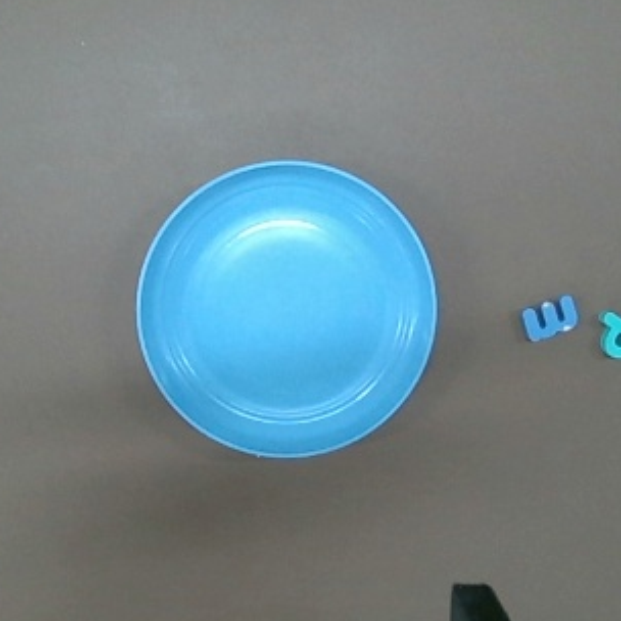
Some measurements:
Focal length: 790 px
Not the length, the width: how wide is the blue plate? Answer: about 19.8 cm
